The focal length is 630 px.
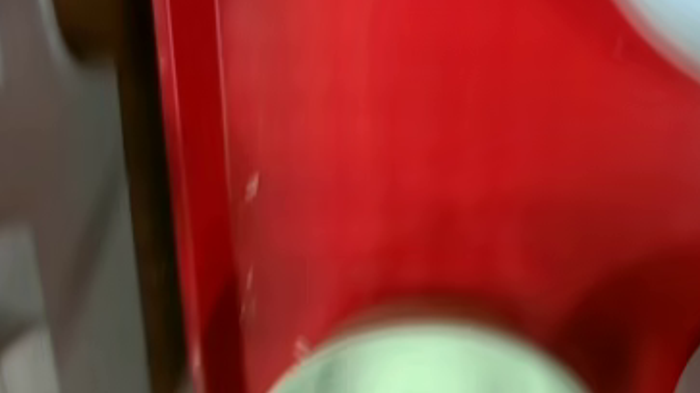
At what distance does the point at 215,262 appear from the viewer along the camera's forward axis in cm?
22.2

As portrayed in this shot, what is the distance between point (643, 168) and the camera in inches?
8.02

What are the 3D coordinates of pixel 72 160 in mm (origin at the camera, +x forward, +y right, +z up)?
(193, -81, 10)

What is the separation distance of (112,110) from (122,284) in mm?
60

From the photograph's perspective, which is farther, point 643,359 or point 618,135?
point 643,359

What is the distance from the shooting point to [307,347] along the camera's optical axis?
23.6 cm

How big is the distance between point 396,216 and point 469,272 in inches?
1.32

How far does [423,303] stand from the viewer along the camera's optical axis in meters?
0.226

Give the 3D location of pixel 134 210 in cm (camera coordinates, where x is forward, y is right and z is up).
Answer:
(22.8, -7.5, -0.5)

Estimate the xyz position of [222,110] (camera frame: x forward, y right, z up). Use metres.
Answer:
(0.213, -0.041, 0.028)

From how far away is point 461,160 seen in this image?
0.688ft

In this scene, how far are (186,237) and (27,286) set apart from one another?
0.050 metres

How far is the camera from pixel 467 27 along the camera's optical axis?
0.197 metres

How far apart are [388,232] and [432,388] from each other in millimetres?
65

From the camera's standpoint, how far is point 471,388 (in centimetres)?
23.3

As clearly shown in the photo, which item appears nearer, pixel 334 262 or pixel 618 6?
pixel 618 6

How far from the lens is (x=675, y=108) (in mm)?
197

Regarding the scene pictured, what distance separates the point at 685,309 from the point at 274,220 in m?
0.152

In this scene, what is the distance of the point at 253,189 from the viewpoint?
0.220m

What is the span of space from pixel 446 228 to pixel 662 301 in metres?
0.084

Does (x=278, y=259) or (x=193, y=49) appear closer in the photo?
(x=193, y=49)
